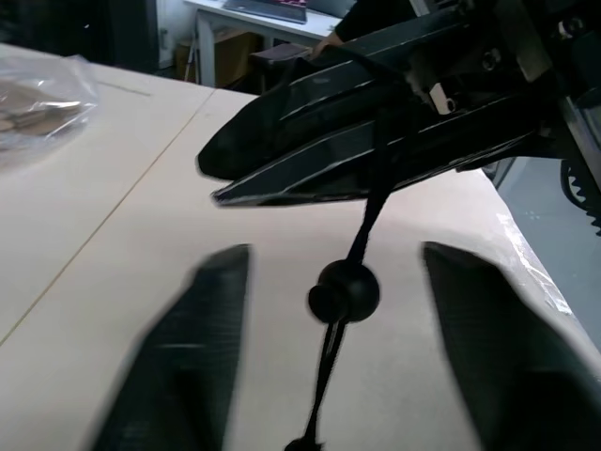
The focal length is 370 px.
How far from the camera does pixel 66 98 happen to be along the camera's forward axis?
444 millimetres

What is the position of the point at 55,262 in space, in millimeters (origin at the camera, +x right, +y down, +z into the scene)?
(-170, 25, 253)

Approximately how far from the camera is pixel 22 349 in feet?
0.662

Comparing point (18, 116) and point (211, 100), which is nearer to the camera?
point (18, 116)

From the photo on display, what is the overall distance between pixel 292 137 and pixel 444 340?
6.2cm

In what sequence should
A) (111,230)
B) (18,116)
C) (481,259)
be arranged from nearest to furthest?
(481,259)
(111,230)
(18,116)

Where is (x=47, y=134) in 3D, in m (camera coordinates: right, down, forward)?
(-0.261, -0.095, 0.377)

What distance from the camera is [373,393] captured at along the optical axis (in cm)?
21.0

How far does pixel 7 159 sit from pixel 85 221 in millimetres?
122

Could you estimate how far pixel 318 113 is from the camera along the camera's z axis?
8.7cm

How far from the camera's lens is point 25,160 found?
13.36 inches

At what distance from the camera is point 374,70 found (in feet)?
0.290

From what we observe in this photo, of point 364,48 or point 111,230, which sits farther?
point 111,230

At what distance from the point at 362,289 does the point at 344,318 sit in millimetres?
10

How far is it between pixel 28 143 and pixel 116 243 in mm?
180

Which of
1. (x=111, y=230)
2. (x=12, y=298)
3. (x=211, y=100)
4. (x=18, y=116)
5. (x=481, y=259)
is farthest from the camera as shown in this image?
(x=211, y=100)

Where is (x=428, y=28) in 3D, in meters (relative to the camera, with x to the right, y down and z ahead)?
(0.032, -0.050, 0.093)

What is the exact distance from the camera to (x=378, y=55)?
90 millimetres

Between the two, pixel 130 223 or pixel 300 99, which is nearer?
pixel 300 99

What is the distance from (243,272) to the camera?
0.304 ft

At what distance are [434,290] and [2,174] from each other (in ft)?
1.224

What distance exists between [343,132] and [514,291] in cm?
5.2

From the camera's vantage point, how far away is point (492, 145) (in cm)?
10.5
